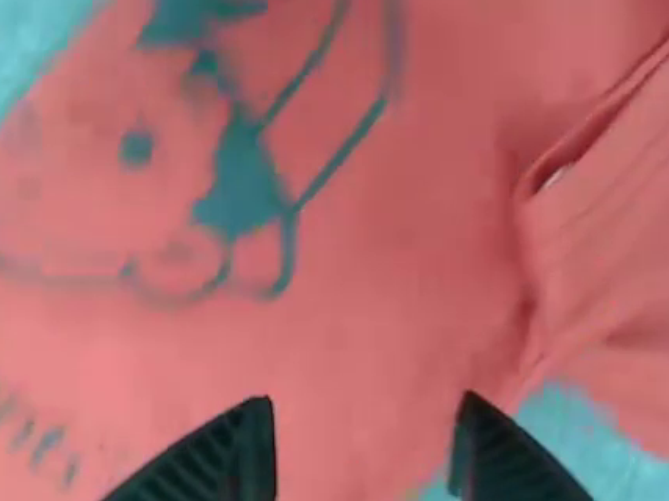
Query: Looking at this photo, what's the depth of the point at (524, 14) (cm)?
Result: 17.0 centimetres
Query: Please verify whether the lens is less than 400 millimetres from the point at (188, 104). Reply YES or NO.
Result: YES
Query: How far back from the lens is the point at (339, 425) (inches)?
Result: 7.7 inches
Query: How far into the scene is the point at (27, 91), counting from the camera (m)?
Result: 0.183 metres
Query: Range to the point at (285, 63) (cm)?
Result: 17.7 centimetres
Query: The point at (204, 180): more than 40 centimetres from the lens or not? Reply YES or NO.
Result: NO
